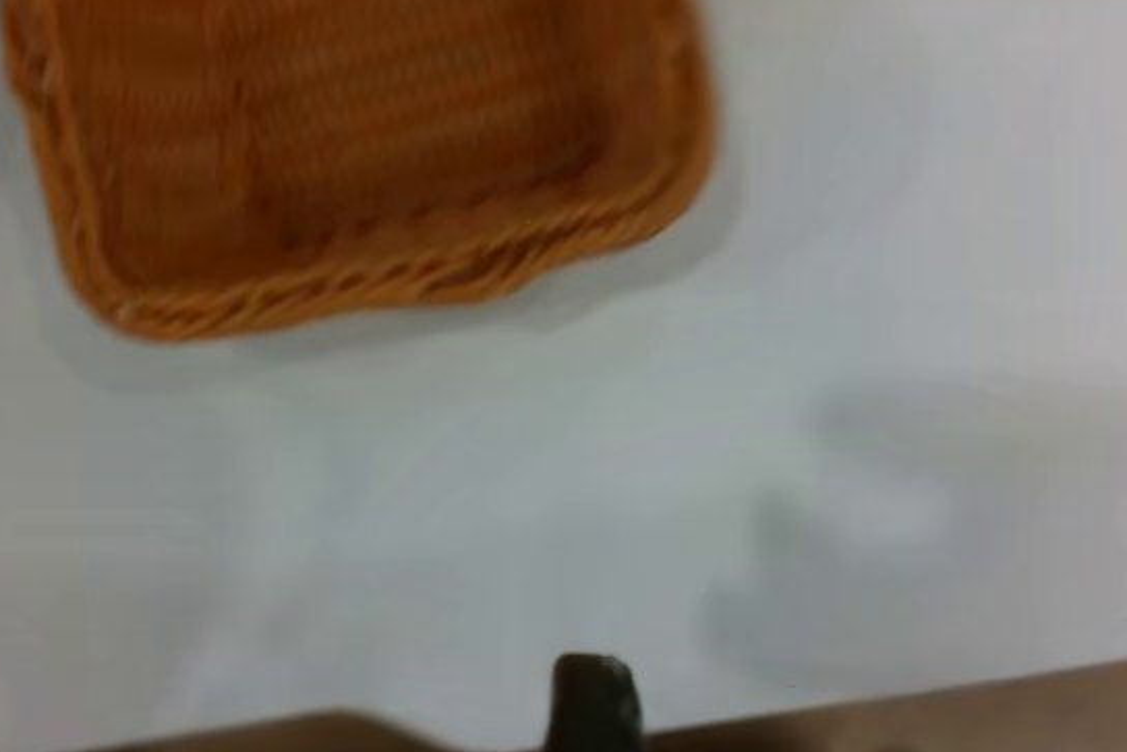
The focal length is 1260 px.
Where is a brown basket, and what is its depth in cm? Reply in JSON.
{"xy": [342, 100], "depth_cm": 46.0}
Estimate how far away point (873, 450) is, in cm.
41.5
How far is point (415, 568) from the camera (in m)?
0.450
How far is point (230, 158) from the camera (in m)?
0.455
